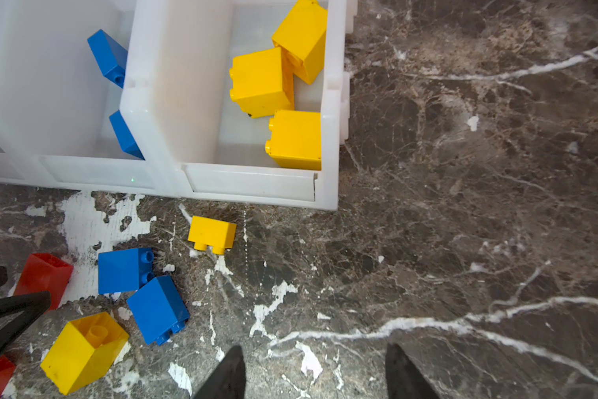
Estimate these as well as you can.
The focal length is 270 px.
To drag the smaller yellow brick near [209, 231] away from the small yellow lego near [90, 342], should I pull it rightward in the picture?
Yes
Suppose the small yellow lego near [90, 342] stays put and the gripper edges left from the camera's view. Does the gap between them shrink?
Yes
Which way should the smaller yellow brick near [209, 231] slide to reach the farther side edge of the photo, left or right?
Right
